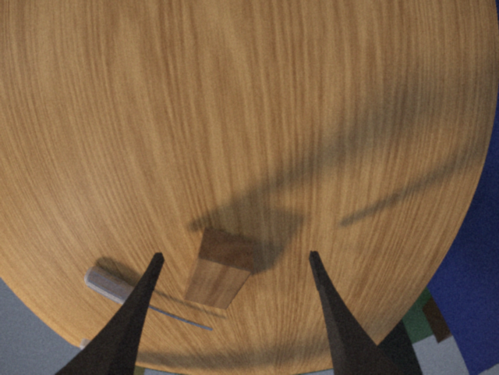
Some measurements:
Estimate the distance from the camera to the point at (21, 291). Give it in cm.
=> I'd say 20.9 cm.
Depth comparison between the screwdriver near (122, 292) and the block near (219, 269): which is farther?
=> I think the screwdriver.
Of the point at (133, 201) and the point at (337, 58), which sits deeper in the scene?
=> The point at (133, 201), by depth.
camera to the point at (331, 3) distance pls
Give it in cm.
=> Maybe 6.5 cm.
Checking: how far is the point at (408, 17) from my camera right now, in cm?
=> 6.2 cm from the camera.
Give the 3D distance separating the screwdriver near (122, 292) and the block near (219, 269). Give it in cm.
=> Best guess: 9.7 cm.
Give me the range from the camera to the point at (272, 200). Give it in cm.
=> I'd say 11.1 cm.
